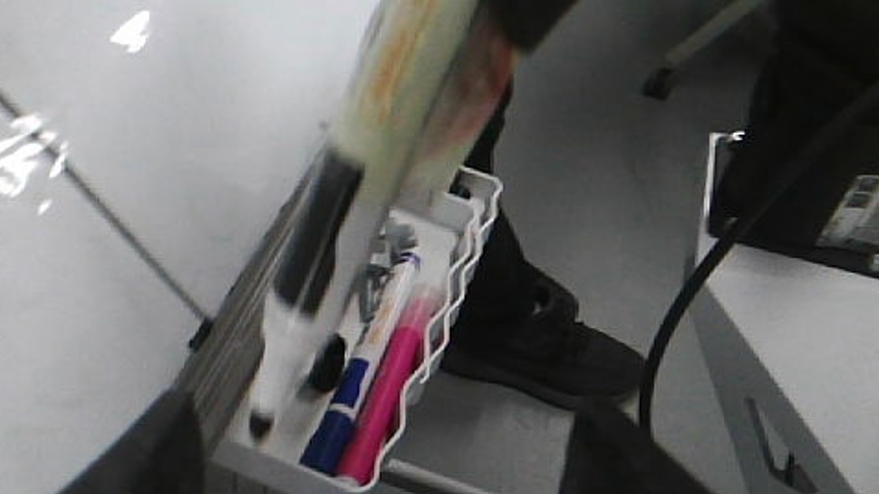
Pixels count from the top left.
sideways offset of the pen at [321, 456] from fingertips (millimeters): left 26
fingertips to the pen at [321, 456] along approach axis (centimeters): 25.8
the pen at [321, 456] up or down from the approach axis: down
